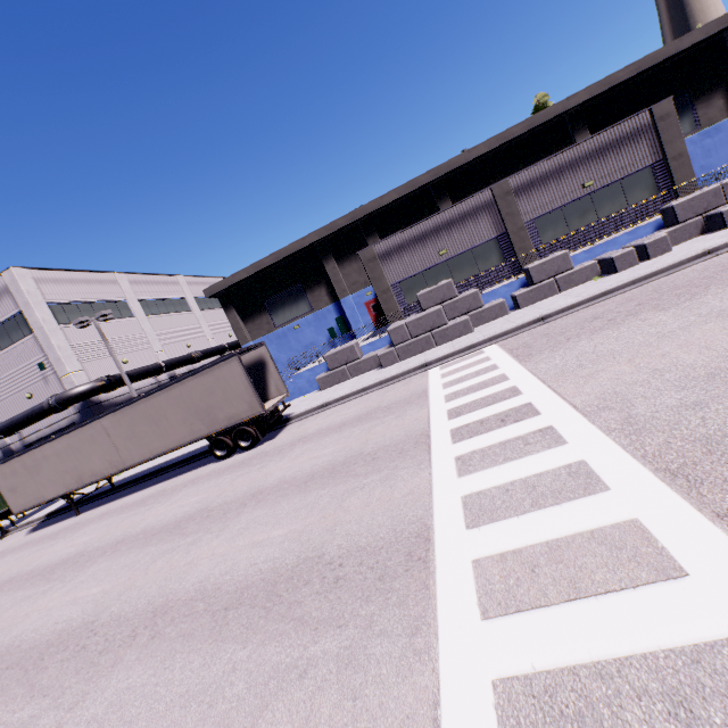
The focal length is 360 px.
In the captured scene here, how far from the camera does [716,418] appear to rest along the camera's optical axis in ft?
16.3

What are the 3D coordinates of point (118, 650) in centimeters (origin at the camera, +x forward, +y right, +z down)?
(579, -390, 455)

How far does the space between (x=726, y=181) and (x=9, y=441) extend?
45.0 metres

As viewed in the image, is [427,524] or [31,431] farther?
[31,431]

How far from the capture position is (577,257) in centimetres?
1834

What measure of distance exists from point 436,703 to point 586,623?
1463 millimetres

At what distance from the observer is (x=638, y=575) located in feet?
11.1

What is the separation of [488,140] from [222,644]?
30.6 m

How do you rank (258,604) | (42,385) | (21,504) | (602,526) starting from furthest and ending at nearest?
(42,385) → (21,504) → (258,604) → (602,526)

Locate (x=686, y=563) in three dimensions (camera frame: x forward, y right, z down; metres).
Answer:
(3.29, 2.92, 1.81)

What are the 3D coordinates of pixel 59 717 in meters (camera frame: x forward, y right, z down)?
(4.90, -4.10, 4.76)

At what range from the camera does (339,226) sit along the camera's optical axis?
28.7m

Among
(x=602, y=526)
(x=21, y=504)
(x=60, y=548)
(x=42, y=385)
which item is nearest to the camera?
(x=602, y=526)

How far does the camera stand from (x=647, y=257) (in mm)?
16141

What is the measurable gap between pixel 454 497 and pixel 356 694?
9.77 ft

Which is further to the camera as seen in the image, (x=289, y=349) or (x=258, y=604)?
(x=289, y=349)

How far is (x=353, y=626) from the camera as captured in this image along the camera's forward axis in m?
4.24

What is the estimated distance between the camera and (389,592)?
177 inches

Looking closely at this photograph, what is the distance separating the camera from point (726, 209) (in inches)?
602

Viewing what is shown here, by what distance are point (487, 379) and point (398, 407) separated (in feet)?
9.67

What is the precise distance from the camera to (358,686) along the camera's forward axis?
11.5 feet

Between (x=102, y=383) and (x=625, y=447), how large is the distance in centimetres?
2873

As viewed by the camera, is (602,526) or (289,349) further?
(289,349)
